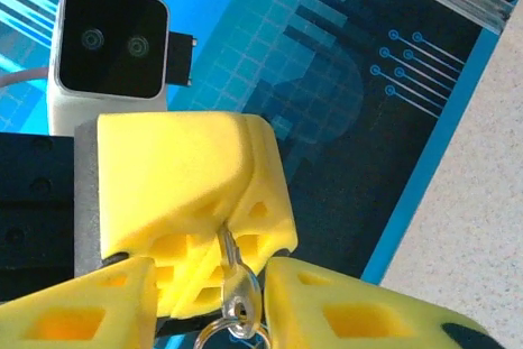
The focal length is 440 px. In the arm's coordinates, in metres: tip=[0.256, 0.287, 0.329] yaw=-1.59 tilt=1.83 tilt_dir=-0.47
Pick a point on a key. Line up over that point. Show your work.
Key: pixel (232, 283)
Spot straight below the gripper: (210, 279)
Gap right in the image ~ 0.001 m
Gap up in the image ~ 0.004 m
Image right, in the arm's axes = (cos(yaw), sin(yaw)) = (cos(-1.59), sin(-1.59)) = (-0.019, -1.000)
Image up, in the arm's axes = (-sin(yaw), cos(yaw)) = (1.000, -0.019)
Move = gap right * image right + gap up * image up = 0.001 * (-0.019, -1.000) + 0.004 * (1.000, -0.019) = (0.004, -0.001) m
Goal = tip + move = (0.256, 0.287) + (0.004, -0.001) = (0.260, 0.286) m
Distance to move = sqrt(0.004**2 + (-0.001)**2) = 0.004 m
Lined up before the move (within 0.02 m)? 0.004 < 0.02, so yes
